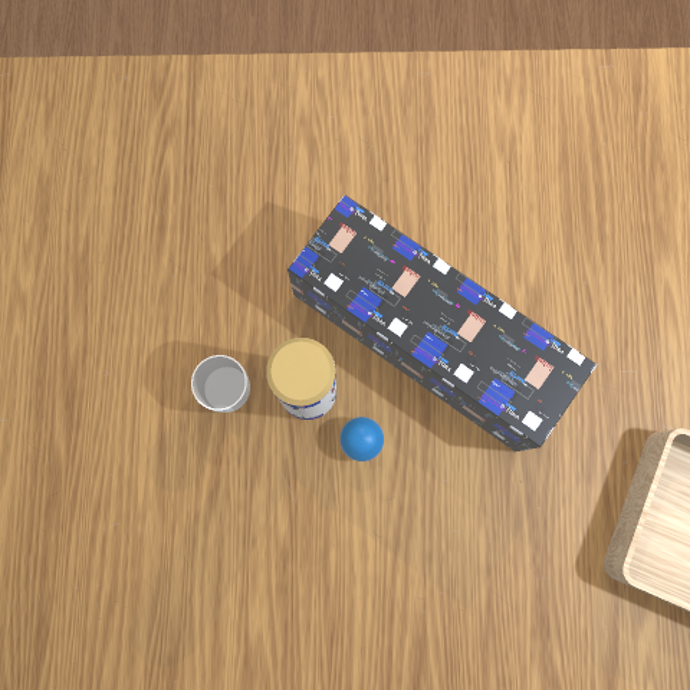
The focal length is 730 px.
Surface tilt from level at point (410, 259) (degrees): 0
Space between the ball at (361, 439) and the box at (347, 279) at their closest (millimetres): 55
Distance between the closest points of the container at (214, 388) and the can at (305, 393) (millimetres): 25
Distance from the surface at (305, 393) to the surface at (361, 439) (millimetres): 108
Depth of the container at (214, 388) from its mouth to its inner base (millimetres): 43
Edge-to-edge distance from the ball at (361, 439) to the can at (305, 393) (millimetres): 21
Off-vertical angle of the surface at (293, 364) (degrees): 90
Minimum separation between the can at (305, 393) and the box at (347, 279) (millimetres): 41
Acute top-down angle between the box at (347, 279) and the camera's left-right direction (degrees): 36
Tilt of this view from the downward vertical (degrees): 11
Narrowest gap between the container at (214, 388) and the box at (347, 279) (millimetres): 86
